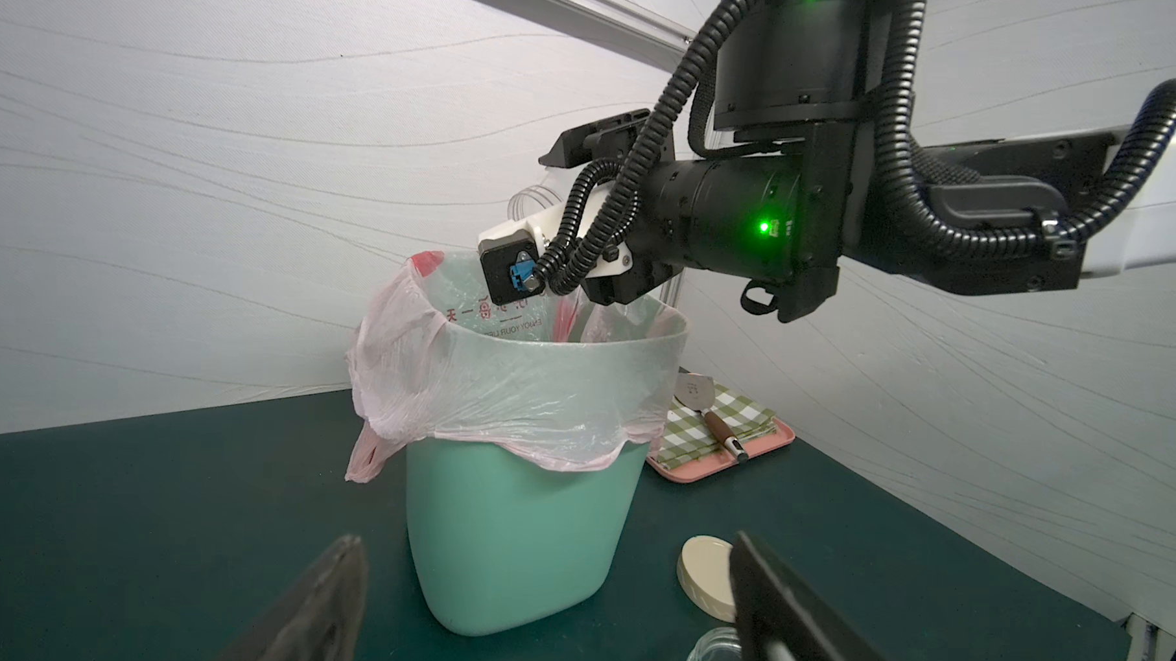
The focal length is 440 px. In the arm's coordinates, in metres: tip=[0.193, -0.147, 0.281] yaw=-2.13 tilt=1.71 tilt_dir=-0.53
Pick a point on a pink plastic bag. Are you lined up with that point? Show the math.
Pink plastic bag: pixel (503, 394)
Going straight down, the gripper lands: below the image
Offset right in the image: about -0.020 m
Offset up in the image: about 0.163 m
Image right, in the arm's axes = (cos(yaw), sin(yaw)) = (cos(-2.13), sin(-2.13)) = (-0.531, -0.848)
Image up, in the arm's axes = (-sin(yaw), cos(yaw)) = (0.848, -0.531)
Move = offset right * image right + offset up * image up = -0.020 * (-0.531, -0.848) + 0.163 * (0.848, -0.531) = (0.149, -0.070) m
Target = tip + move = (0.193, -0.147) + (0.149, -0.070) = (0.342, -0.217) m
Distance to move = sqrt(0.149^2 + (-0.070)^2) = 0.165 m
Lined up (within 0.02 m)? 0.165 >= 0.02, so no
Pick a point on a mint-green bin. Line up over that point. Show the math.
Mint-green bin: pixel (509, 536)
Going straight down, the gripper lands: below the image
Offset right in the image: about -0.003 m
Offset up in the image: about 0.177 m
Image right, in the arm's axes = (cos(yaw), sin(yaw)) = (cos(-2.13), sin(-2.13)) = (-0.531, -0.848)
Image up, in the arm's axes = (-sin(yaw), cos(yaw)) = (0.848, -0.531)
Move = offset right * image right + offset up * image up = -0.003 * (-0.531, -0.848) + 0.177 * (0.848, -0.531) = (0.152, -0.091) m
Target = tip + move = (0.193, -0.147) + (0.152, -0.091) = (0.345, -0.238) m
Distance to move = sqrt(0.152^2 + (-0.091)^2) = 0.177 m
Lined up already (within 0.02 m)? 0.177 >= 0.02, so no
